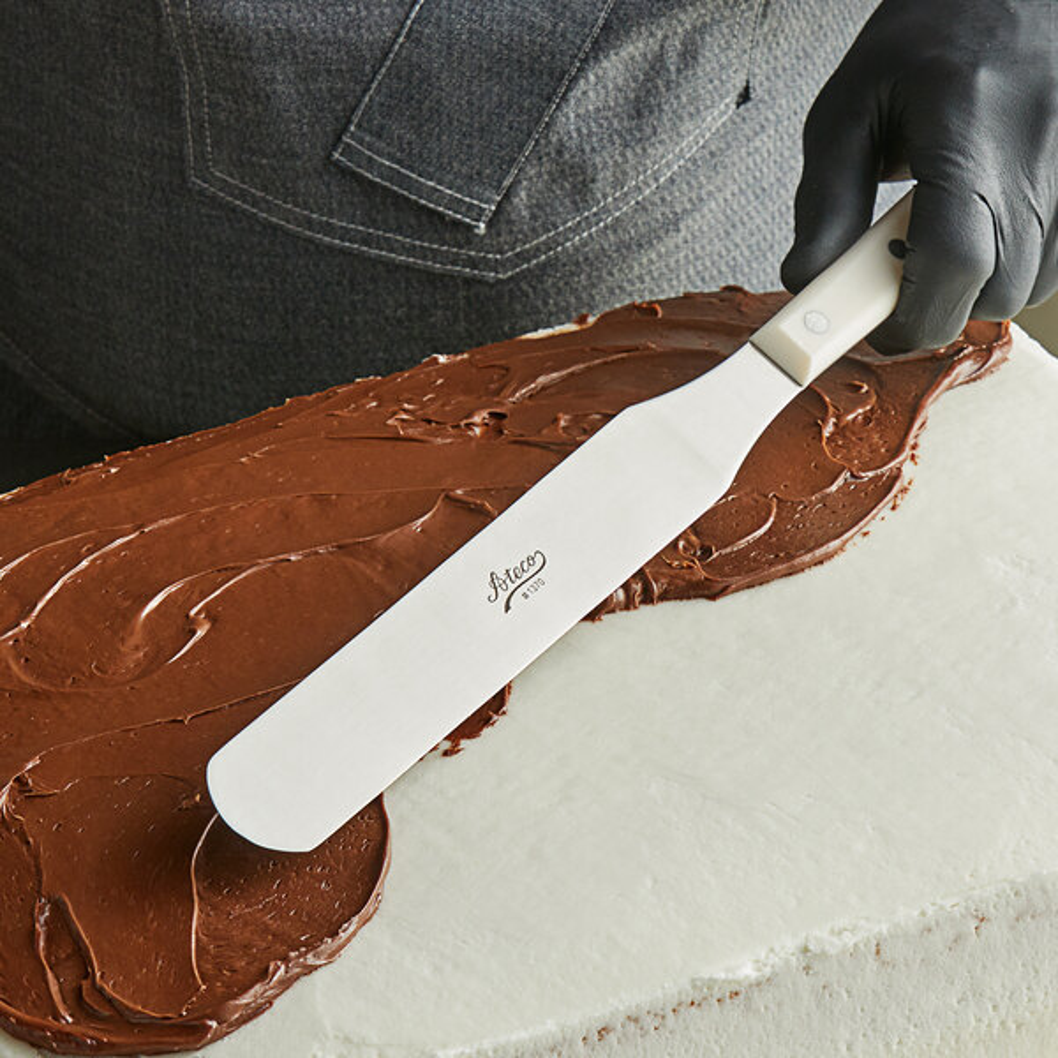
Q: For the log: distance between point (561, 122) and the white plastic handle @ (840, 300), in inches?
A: 7.9 inches
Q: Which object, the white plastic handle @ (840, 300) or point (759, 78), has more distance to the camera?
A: Point (759, 78)
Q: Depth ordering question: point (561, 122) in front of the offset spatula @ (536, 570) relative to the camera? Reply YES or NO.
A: NO
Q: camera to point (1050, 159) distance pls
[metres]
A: 0.769 metres
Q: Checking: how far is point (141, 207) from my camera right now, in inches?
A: 37.0 inches
